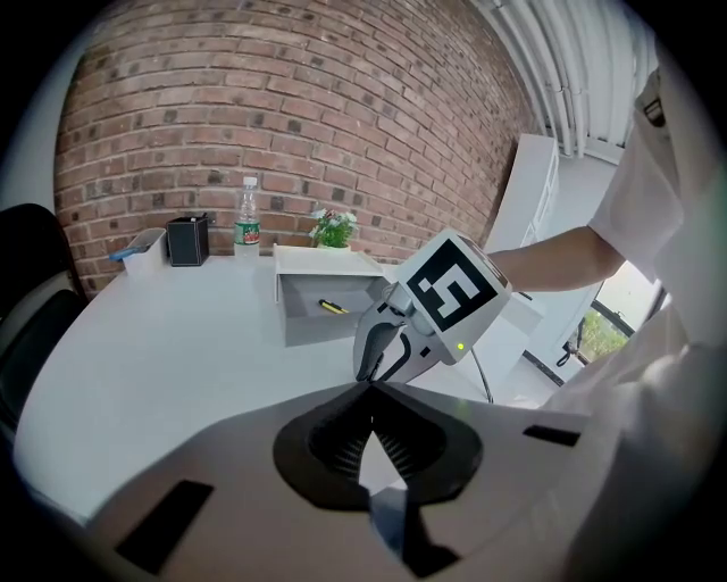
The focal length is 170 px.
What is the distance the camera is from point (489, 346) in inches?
14.95

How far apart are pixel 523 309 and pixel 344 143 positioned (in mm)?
1336

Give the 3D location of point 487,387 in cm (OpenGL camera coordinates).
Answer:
(22.1, -17.1, -25.4)

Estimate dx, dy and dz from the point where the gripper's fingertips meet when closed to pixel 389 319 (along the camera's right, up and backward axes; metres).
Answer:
(0.016, 0.024, -0.077)

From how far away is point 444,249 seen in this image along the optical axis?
11.5cm

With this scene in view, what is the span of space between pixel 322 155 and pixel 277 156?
0.134 metres

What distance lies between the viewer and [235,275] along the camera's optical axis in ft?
1.181

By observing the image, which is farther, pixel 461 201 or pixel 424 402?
pixel 461 201

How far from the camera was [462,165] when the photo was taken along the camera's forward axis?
707 millimetres

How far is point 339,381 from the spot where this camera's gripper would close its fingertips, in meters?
0.127

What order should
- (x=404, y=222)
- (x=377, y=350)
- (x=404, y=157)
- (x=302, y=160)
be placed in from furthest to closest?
1. (x=404, y=222)
2. (x=404, y=157)
3. (x=302, y=160)
4. (x=377, y=350)

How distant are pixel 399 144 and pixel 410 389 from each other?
0.760 metres

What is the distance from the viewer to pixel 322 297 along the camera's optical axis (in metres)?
0.363

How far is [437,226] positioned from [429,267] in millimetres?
867

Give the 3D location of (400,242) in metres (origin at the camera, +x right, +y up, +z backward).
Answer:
(0.157, 0.241, -0.782)

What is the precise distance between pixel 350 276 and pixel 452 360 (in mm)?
284

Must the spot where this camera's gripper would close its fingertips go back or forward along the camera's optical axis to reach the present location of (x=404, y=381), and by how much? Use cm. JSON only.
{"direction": "forward", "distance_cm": 6.4}

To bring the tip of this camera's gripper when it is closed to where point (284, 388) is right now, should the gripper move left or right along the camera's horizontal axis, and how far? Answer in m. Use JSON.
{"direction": "left", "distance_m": 0.108}

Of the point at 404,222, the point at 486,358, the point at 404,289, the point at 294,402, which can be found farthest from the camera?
the point at 404,222

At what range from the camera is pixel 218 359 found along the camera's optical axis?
6.97 inches

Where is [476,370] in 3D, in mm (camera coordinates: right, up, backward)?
(220, -154, -295)

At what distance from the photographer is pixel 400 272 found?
14.5cm

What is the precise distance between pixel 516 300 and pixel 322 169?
4.324 feet

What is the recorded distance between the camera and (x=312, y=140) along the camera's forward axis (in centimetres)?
39.8

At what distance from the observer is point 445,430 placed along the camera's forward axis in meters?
0.048

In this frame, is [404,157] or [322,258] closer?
[322,258]

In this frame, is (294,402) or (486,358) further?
(486,358)
